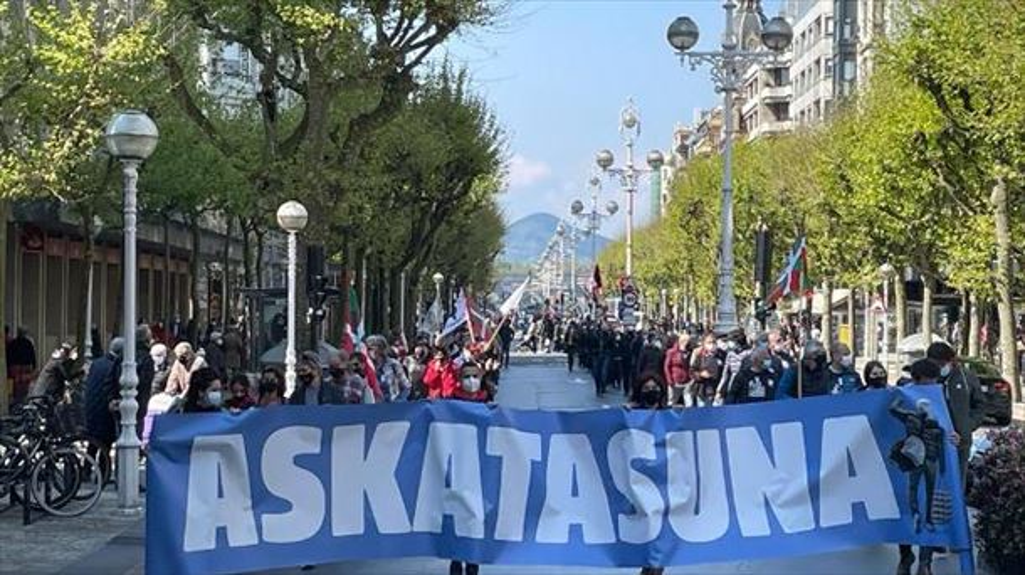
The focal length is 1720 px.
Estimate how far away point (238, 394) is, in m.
13.617
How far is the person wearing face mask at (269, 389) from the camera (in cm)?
1335.9
